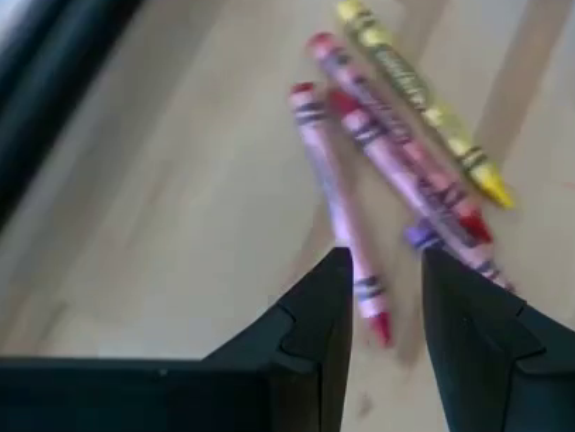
(1) Should the gripper move to the right or to the left in order to line up with the pink crayon at (333, 58)?
1: left
2: right
Solution: 1: left
(2) Would the yellow crayon at (367, 33) be too far away for the gripper fingertips to reach if they can move at most 20 centimeters in a straight line?
1: No
2: Yes
Solution: 1: No
